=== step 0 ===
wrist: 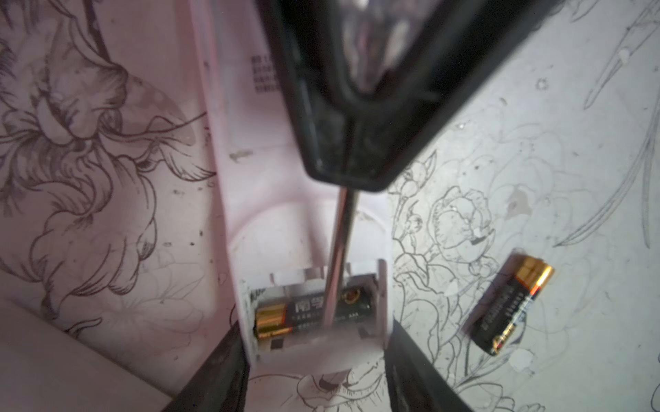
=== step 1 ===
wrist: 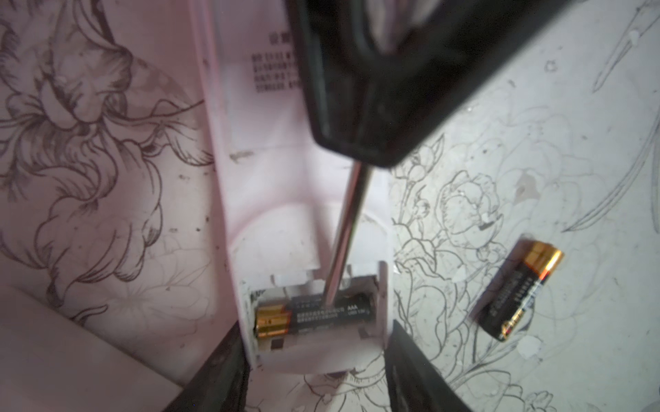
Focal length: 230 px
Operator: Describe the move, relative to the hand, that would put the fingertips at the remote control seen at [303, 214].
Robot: left: 0.3 cm, up: 5.2 cm, forward: 0.2 cm
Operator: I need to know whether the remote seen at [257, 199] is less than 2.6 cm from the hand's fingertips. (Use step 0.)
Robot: no
